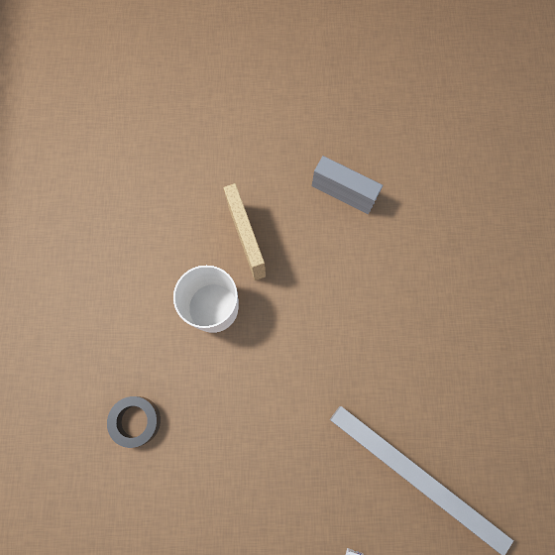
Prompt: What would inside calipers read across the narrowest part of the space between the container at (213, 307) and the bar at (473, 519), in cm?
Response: 14.5

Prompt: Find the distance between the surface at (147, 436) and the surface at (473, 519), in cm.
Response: 33.8

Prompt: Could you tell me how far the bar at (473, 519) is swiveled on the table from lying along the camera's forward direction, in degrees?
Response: 52

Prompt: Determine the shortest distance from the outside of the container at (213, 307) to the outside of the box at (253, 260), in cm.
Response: 2.4

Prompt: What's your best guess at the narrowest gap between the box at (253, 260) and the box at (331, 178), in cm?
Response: 8.8

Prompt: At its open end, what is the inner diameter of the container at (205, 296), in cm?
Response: 6.0

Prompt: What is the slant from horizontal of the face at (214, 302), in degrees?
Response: 0

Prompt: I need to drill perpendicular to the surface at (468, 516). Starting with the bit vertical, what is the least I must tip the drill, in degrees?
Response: 0

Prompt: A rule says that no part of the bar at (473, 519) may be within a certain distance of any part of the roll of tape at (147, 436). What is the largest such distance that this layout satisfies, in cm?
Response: 18.0

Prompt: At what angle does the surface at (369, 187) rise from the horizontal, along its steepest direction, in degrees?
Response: 0

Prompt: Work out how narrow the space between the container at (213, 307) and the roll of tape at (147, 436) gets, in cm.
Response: 9.0

